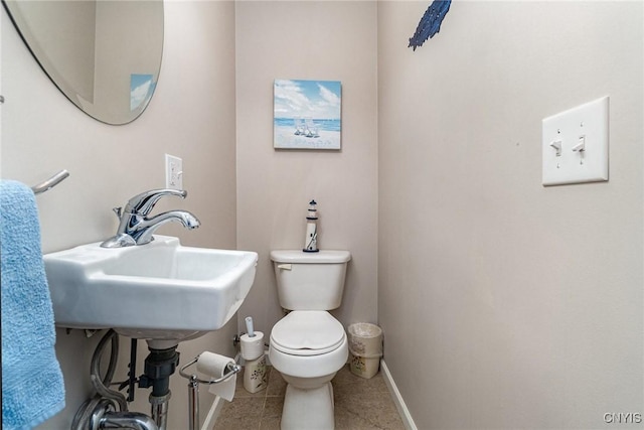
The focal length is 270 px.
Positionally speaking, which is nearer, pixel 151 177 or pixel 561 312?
pixel 561 312

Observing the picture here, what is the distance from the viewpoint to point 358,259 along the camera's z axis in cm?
170

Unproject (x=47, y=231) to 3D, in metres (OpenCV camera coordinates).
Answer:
(-0.50, 0.03, 0.49)

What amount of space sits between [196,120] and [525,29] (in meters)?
1.09

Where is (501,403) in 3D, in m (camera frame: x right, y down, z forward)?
(0.43, 0.45, 0.65)

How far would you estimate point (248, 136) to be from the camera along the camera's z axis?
5.43 feet

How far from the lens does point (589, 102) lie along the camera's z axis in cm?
44

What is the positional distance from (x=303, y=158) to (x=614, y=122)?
139 centimetres

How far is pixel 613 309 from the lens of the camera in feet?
1.38

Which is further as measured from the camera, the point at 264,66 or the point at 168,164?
the point at 264,66

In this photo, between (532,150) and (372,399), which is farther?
(372,399)

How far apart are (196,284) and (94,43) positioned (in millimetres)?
617

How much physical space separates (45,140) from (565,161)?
928mm

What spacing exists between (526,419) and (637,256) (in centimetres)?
42

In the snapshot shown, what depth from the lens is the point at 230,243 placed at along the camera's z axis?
1529mm

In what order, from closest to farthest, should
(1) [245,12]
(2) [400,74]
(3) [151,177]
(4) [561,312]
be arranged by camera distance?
(4) [561,312] → (3) [151,177] → (2) [400,74] → (1) [245,12]

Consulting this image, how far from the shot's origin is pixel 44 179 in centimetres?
49

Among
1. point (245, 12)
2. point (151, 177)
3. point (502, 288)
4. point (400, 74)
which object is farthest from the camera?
point (245, 12)

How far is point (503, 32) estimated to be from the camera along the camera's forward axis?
641 mm

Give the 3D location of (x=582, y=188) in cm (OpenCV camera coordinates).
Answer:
(44, -4, 46)

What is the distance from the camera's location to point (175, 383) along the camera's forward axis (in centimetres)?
95

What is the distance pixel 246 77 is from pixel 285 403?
175 centimetres

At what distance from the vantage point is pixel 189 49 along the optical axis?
106cm
